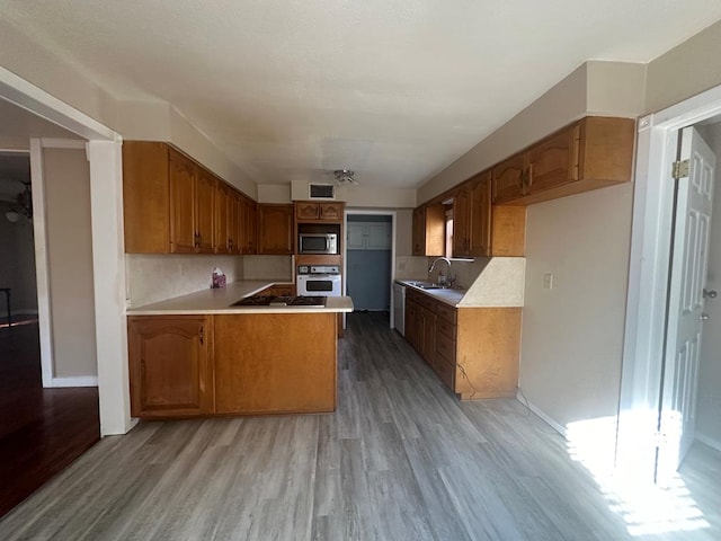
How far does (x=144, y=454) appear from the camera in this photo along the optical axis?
204 cm

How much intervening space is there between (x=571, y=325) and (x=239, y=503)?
242 cm

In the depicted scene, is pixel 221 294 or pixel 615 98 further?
pixel 221 294

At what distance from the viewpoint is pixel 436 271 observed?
4.90m

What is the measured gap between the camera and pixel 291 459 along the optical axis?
2006 millimetres

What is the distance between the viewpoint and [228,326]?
8.02 ft

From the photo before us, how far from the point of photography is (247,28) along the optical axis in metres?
1.45

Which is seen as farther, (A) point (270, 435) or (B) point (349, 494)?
(A) point (270, 435)

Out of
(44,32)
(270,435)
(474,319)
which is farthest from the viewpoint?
(474,319)

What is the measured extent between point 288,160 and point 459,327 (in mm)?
2605

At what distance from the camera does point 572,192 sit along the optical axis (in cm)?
214

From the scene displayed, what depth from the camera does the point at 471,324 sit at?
2873mm

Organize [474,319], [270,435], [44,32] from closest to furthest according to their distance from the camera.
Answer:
1. [44,32]
2. [270,435]
3. [474,319]

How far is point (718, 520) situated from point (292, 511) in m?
2.18

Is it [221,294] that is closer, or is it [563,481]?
[563,481]

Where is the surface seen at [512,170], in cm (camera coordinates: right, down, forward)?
(119, -79, 243)

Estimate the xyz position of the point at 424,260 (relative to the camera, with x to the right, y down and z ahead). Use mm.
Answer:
(1118, -168, 5422)

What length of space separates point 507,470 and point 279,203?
14.4 feet

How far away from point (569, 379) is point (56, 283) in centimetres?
461

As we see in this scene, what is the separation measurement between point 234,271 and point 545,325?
4086 millimetres

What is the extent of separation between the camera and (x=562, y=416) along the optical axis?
2326mm

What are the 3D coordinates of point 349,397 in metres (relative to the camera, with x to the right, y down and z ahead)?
(-0.10, 1.18, 2.88)

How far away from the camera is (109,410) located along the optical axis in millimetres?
2258
